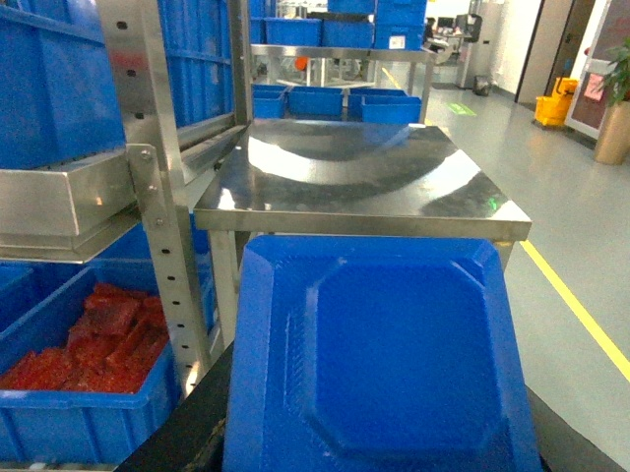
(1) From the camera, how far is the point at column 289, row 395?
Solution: Approximately 60 mm.
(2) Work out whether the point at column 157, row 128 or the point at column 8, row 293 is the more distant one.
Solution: It's the point at column 8, row 293.
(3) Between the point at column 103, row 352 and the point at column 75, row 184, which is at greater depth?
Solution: The point at column 103, row 352.
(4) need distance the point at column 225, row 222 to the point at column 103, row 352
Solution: They're about 476 mm apart.
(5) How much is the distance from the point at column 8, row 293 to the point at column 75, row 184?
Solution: Looks like 775 mm.
